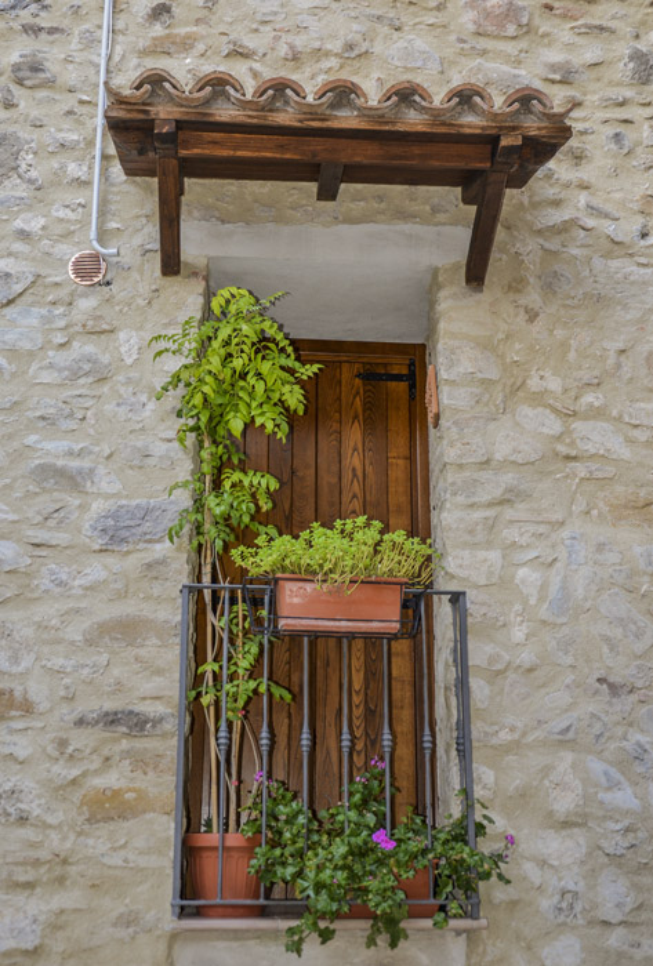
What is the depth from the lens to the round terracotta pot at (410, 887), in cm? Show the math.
Edge pixels: (342, 918), (435, 902)
True span across the line of sight ≈ 30.1 cm
Apparent span = √((435 - 342)² + (918 - 902)²) = 94 px
Focal length ≈ 1050 px
Depth = focal length × true span / apparent span = 1050 × 30.1 / 94 = 336.2 cm
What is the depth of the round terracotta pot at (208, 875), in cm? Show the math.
Edge pixels: (227, 833), (227, 918)
True span across the line of sight ≈ 27.4 cm
Apparent span = 918 - 833 = 85 px
Depth = focal length × true span / apparent span = 1050 × 27.4 / 85 = 338.5 cm
